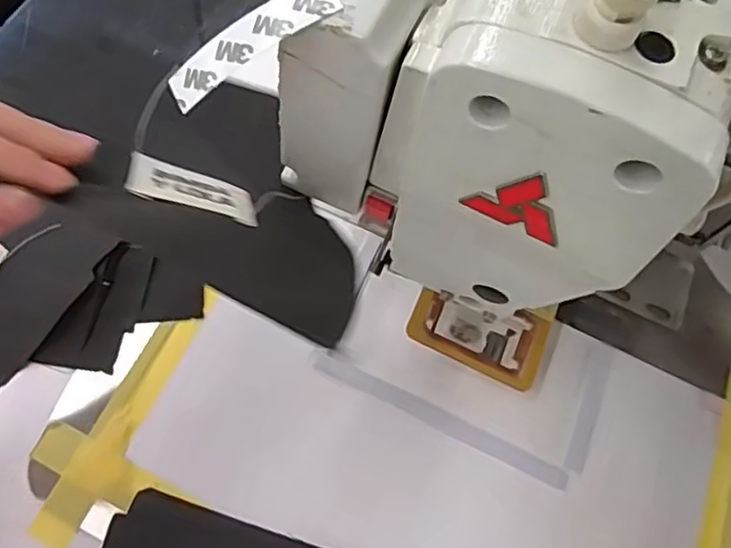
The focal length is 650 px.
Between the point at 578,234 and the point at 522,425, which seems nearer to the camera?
the point at 578,234

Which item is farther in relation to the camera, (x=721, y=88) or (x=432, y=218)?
(x=432, y=218)

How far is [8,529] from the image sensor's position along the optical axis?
1.199ft

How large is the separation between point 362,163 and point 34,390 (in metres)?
0.257

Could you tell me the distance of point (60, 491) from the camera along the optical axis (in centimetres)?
37.3

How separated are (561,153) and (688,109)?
3.8 cm

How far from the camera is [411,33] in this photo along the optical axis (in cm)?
22.8

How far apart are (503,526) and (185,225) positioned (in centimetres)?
26.3

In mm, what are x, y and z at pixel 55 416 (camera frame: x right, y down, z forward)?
(-185, 82, 386)

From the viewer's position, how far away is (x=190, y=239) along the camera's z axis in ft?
1.392

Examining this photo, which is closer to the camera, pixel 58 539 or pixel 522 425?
pixel 58 539

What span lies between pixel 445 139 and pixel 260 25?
76 millimetres

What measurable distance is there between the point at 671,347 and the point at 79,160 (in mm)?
388

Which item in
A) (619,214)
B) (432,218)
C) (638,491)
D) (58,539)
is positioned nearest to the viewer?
(619,214)

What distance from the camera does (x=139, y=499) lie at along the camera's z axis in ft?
1.223

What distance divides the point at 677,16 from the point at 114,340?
1.139 ft

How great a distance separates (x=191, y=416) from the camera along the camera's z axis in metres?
0.392

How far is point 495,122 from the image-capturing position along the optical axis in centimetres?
21.7

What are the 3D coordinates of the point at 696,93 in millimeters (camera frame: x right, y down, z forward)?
(100, -57, 204)

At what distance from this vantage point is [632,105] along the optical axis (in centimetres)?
19.8

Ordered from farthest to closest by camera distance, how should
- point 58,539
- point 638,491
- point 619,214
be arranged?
point 638,491 > point 58,539 > point 619,214

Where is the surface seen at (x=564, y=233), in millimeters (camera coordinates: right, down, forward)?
(72, -17, 248)

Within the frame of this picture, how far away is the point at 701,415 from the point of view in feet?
1.434
